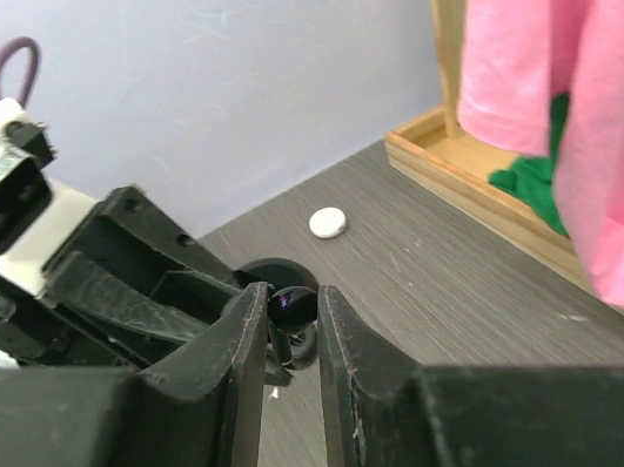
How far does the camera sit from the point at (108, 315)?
0.214 meters
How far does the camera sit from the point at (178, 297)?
0.258 meters
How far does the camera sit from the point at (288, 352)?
0.205 meters
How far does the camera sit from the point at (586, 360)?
0.394 meters
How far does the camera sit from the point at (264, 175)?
0.770 meters
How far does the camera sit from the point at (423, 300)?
0.491 meters
